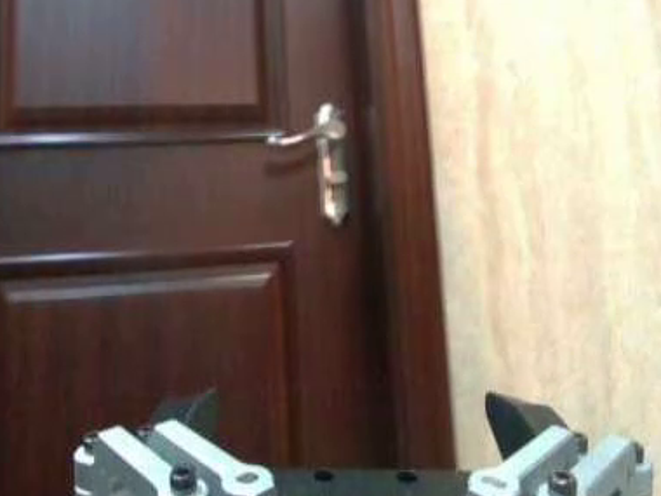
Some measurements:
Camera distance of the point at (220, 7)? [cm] Around 87.5 centimetres
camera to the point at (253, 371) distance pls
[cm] Around 80.9 centimetres
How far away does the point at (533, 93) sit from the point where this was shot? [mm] Around 834 millimetres
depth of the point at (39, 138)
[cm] Around 79.6 centimetres
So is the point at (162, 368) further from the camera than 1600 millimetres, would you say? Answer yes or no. No
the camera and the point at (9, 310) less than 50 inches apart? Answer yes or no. Yes
